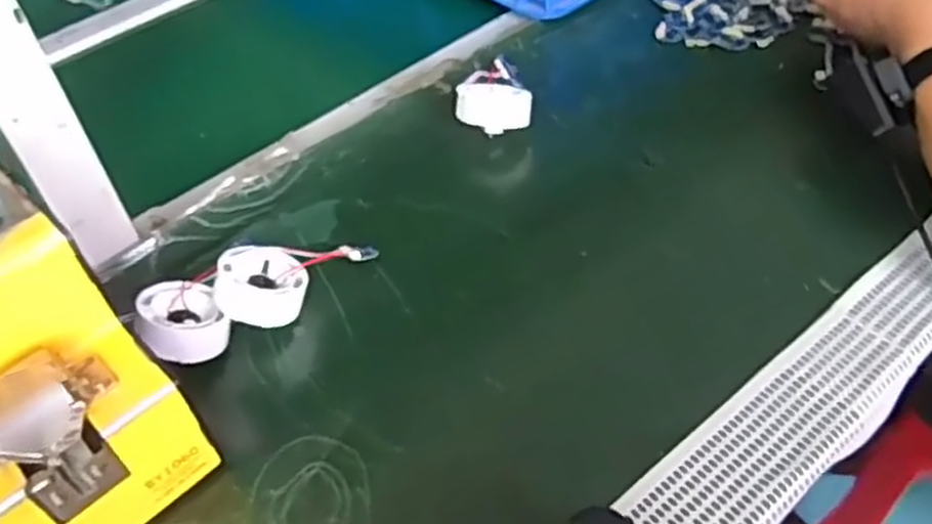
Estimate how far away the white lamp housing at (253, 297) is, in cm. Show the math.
Edges: (212, 286), (308, 286)
Real size ≈ 6.0 cm
Size in pixels = 308 - 212 = 96 px
Focal length ≈ 810 px
Distance from the camera = focal length × real size / size in pixels = 810 × 6.0 / 96 = 50.6 cm
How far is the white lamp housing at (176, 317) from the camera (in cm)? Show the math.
Edges: (133, 322), (231, 322)
Real size ≈ 6.0 cm
Size in pixels = 231 - 133 = 98 px
Distance from the camera = focal length × real size / size in pixels = 810 × 6.0 / 98 = 49.6 cm
